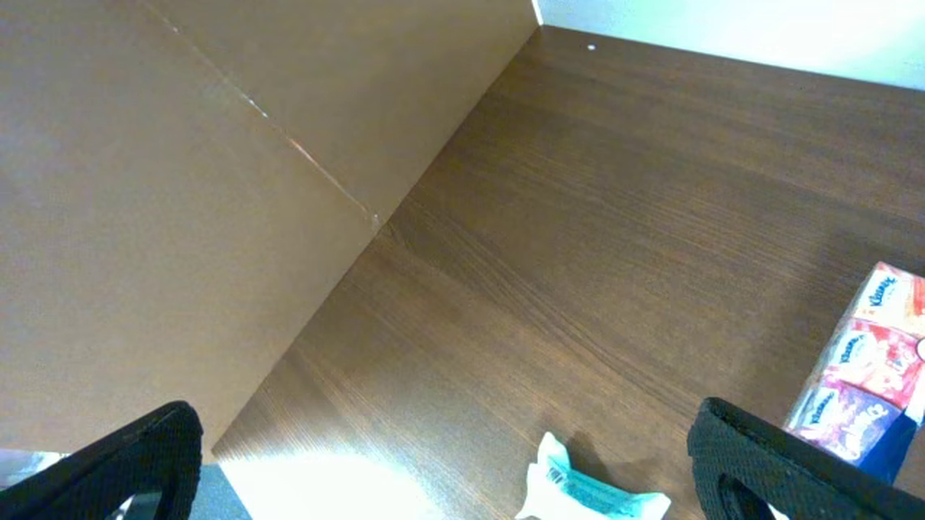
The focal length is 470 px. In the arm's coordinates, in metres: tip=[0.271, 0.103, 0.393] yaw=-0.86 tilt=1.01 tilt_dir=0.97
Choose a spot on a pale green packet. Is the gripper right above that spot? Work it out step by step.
Pale green packet: pixel (567, 497)
Where the gripper would land: (628, 497)
Offset right in the picture ~ -0.049 m
Offset up in the picture ~ 0.000 m
Picture right, in the arm's axes = (cos(yaw), sin(yaw)) = (cos(-0.86), sin(-0.86)) = (0.652, -0.758)
Picture up, in the arm's axes = (-sin(yaw), cos(yaw)) = (0.758, 0.652)
Move = offset right * picture right + offset up * picture up = -0.049 * (0.652, -0.758) + 0.000 * (0.758, 0.652) = (-0.032, 0.037) m
Target = tip + move = (0.271, 0.103) + (-0.032, 0.037) = (0.239, 0.140) m
Distance to move = sqrt((-0.032)**2 + 0.037**2) = 0.049 m
Lined up (within 0.02 m)? 0.049 >= 0.02, so no
